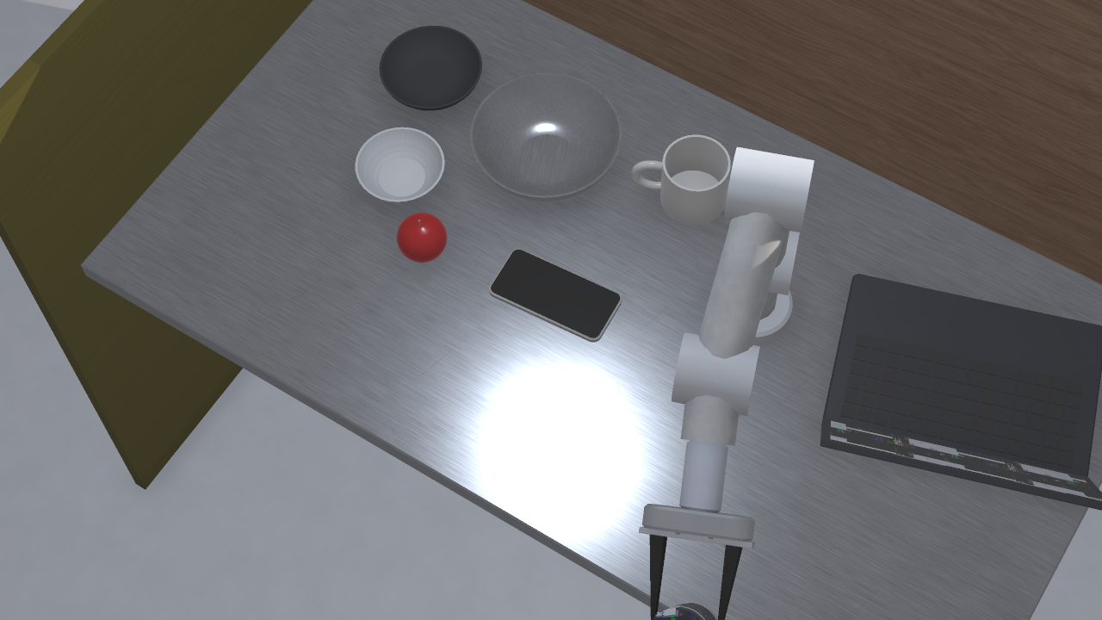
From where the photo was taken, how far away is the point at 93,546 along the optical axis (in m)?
2.852

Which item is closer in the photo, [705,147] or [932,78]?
[705,147]

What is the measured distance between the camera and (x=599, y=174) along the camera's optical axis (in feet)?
7.177

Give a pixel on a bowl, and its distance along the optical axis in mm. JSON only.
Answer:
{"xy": [430, 67], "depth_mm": 2302}

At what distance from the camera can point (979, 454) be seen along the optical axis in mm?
1996

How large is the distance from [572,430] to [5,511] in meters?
1.247

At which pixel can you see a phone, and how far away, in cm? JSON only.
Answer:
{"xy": [555, 294], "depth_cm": 212.8}

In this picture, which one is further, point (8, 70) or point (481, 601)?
point (8, 70)

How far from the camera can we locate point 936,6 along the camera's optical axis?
2.417m

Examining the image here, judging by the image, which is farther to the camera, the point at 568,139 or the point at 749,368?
the point at 568,139

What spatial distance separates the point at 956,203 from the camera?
2.739 metres

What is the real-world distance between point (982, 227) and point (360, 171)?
2.509 ft

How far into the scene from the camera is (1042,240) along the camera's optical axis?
8.827ft

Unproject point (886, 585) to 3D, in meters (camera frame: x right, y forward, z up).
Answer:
(0.367, 1.951, -0.302)

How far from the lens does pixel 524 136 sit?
2.245 m

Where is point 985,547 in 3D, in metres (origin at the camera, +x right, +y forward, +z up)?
(0.480, 1.971, -0.262)

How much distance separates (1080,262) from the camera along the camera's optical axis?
267.9cm

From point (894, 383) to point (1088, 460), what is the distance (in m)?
0.231

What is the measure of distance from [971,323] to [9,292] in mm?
1741
